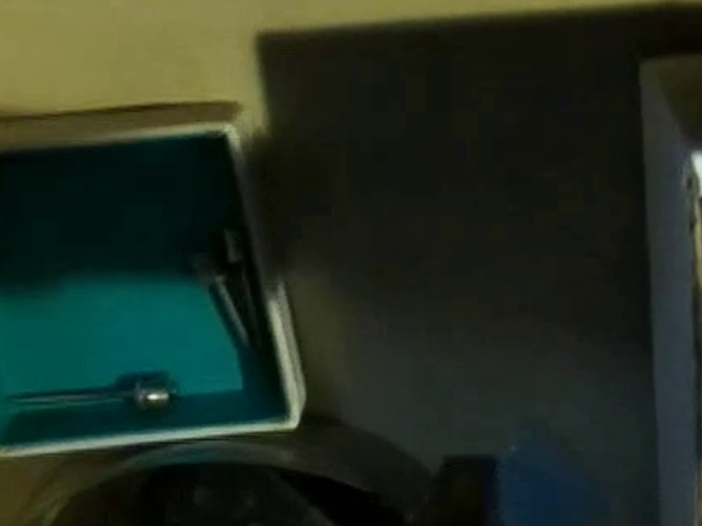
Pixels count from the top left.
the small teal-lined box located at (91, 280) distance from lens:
27.7cm
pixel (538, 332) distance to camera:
28.1cm
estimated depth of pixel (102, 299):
27.9cm
